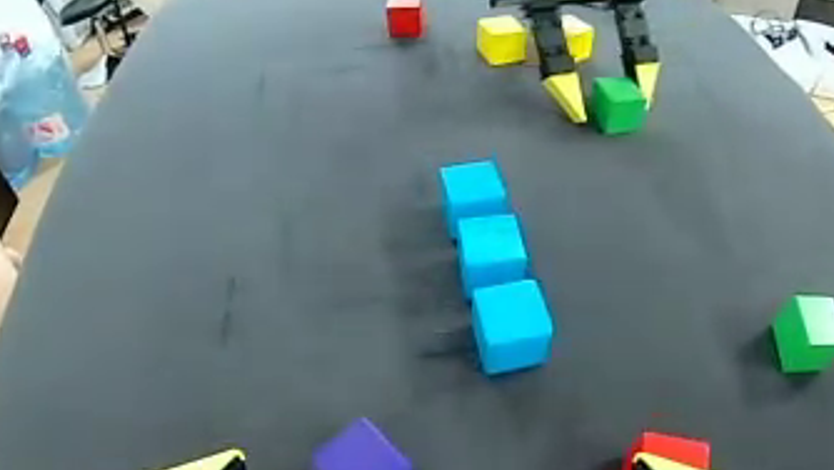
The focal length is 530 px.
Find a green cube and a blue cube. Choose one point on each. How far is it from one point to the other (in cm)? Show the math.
Green cube: pixel (807, 331), depth ≈ 21.7 cm
Blue cube: pixel (515, 331), depth ≈ 22.7 cm
Offset in the image plane ≈ 15.4 cm
Depth offset = 22.7 - 21.7 = 1.0 cm
Straight-line distance = sqrt(offset in the image plane^2 + depth offset^2) = sqrt(15.4^2 + 1.0^2) = 15.4 cm
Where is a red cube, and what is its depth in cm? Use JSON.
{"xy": [403, 8], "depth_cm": 42.4}
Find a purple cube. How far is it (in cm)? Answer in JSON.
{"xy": [358, 463], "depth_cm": 19.3}
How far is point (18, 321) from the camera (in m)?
0.271
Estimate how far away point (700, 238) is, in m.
0.294
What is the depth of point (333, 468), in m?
0.192
